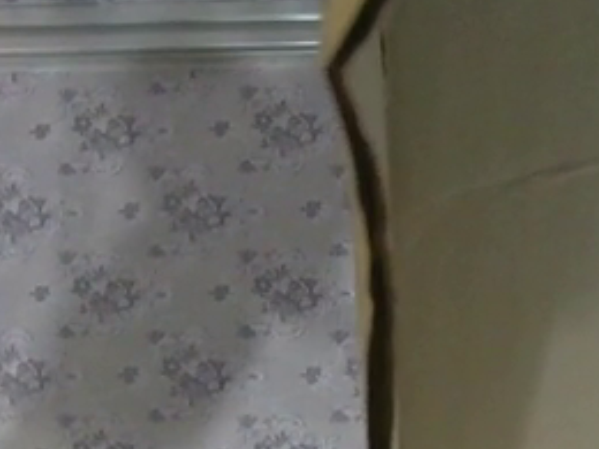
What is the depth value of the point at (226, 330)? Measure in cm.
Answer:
63.8
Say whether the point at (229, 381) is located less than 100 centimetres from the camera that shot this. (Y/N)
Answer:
Y
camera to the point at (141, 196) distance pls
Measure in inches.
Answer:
25.8
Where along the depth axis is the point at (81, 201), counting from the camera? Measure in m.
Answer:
0.660
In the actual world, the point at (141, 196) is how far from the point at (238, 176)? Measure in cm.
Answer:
7.1
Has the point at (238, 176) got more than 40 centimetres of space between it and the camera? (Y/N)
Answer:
Y
